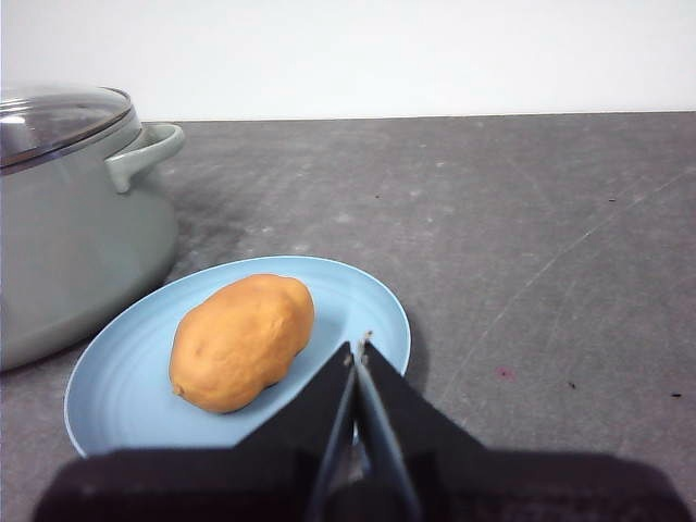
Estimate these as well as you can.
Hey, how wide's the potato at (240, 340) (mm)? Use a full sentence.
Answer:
Edge to edge, the potato at (240, 340) spans 62 mm.
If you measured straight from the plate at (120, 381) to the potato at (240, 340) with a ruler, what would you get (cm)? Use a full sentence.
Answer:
The direct distance between the plate at (120, 381) and the potato at (240, 340) works out to 9.8 cm.
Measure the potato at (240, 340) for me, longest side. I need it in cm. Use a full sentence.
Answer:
The object referred to as the potato at (240, 340) is roughly 9.4 cm long.
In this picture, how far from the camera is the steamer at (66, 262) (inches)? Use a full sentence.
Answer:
The distance between the lens and the steamer at (66, 262) is 12.0 in.
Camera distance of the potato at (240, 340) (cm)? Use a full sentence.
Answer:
Measured from the camera, the potato at (240, 340) is 26.3 cm away.
